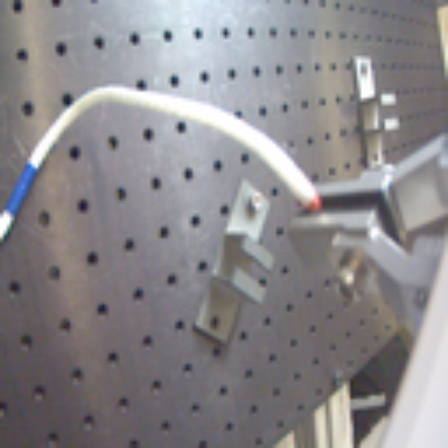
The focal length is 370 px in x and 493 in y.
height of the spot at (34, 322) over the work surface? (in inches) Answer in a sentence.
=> It's 0 in up.
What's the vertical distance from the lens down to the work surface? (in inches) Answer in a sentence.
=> It's 9 in up.
